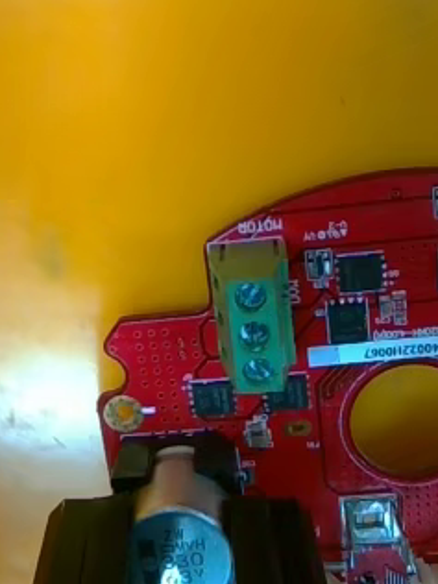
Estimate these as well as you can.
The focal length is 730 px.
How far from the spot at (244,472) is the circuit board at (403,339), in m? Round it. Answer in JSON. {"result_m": 0.03}
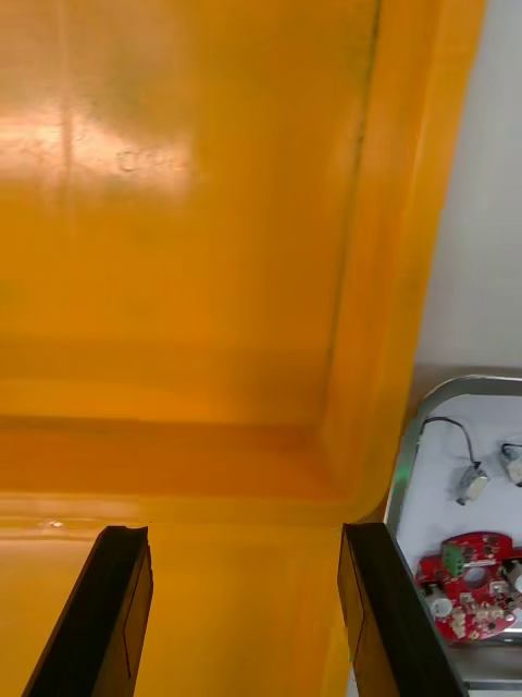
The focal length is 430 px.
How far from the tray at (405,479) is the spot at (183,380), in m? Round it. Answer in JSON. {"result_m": 0.15}
